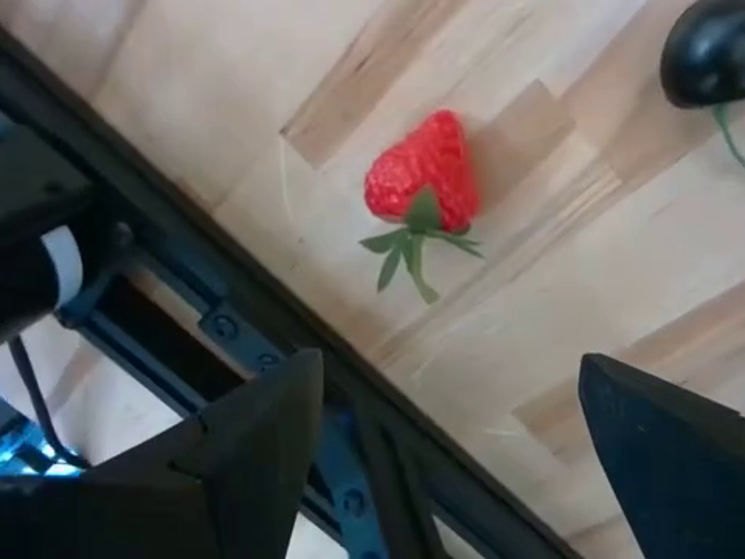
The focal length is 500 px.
In this photo, which way should my eyes move to go from the strawberry at pixel (x=421, y=191) to the dark round fruit at pixel (x=724, y=47), right or left? Answer: right
If I want a cropped picture showing the dark round fruit at pixel (x=724, y=47) without the strawberry at pixel (x=421, y=191), should I cut from the right or left side? Answer: left
